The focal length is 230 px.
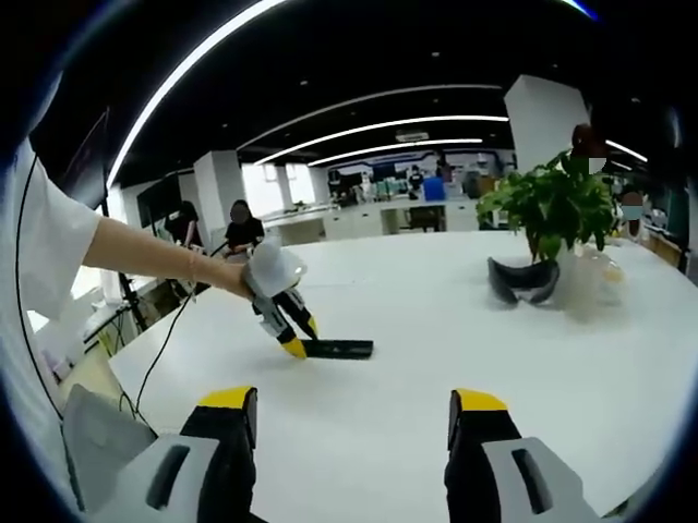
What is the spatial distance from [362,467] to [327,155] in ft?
17.509

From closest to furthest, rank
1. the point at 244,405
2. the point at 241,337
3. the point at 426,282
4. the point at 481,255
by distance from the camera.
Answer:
1. the point at 244,405
2. the point at 241,337
3. the point at 426,282
4. the point at 481,255

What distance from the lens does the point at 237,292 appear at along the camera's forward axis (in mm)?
320

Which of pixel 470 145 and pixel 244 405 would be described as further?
pixel 470 145

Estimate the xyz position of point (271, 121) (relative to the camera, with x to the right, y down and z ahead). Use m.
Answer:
(-1.210, -2.382, 2.720)

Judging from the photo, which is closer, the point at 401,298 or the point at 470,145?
the point at 401,298

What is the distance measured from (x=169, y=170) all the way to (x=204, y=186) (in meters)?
0.796

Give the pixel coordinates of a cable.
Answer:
(167, 339)

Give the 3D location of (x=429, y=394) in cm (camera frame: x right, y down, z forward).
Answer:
(10.3, 15.3, 26.2)

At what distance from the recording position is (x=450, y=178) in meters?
2.988

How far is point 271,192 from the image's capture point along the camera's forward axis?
4.373 meters

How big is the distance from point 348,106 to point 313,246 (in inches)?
119.30

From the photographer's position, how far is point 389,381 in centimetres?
30.1

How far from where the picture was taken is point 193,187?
3.194 metres

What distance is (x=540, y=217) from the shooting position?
33.7 centimetres

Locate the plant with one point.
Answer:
(556, 207)

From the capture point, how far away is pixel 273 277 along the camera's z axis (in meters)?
0.299

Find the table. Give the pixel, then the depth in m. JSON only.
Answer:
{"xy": [458, 327], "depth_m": 0.381}

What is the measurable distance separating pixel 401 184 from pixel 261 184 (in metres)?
2.917

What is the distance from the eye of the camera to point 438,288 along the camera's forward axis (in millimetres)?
535
